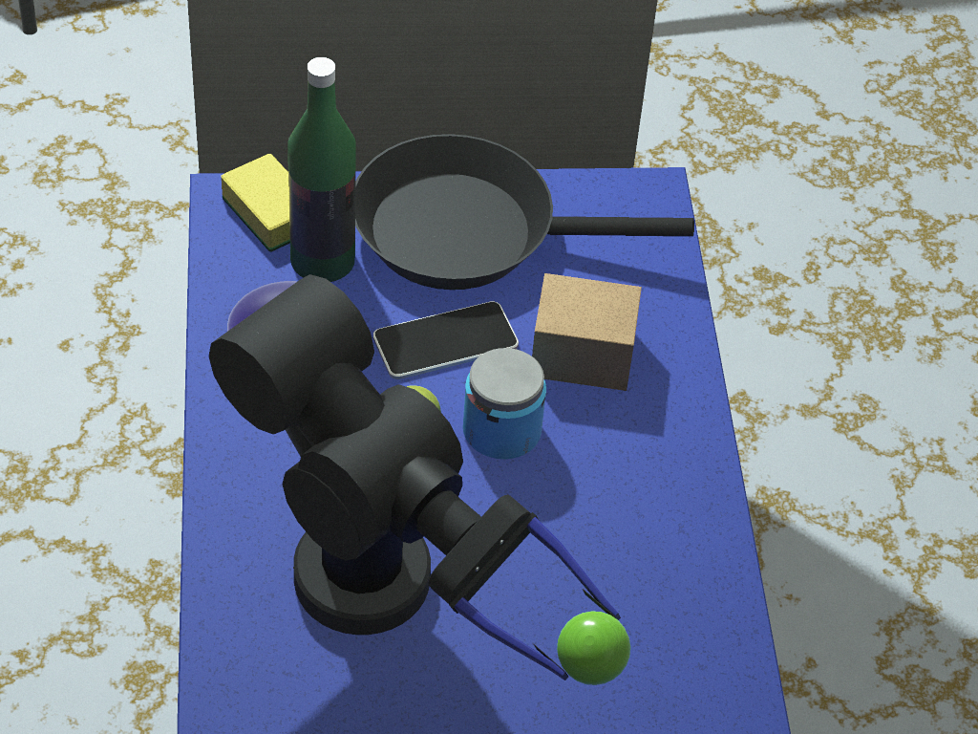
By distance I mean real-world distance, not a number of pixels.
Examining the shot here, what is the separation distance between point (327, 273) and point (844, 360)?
1433 millimetres

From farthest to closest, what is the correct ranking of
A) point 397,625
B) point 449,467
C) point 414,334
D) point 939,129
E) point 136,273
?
point 939,129
point 136,273
point 414,334
point 397,625
point 449,467

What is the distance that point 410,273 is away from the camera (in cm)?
249.9

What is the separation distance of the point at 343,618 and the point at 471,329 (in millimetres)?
436

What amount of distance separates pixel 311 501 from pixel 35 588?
4.400ft

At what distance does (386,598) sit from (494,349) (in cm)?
38.2

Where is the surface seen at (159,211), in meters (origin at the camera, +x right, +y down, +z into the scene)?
(-0.587, -0.276, 3.846)

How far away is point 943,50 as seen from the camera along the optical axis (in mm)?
4243

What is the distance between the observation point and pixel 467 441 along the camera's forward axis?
2.376m

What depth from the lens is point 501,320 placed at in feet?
8.175

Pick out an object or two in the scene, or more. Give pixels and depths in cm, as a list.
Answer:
- sponge (261,200): 255.3 cm
- box (586,331): 239.2 cm

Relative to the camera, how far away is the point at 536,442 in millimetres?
2375

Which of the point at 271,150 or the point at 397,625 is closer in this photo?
the point at 397,625

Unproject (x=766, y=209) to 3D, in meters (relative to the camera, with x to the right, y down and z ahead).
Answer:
(0.504, -0.285, 3.930)

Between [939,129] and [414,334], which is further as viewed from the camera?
[939,129]

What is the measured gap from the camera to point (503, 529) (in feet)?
6.607

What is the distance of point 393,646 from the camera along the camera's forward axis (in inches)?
86.85

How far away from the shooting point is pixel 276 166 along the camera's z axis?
8.500 feet
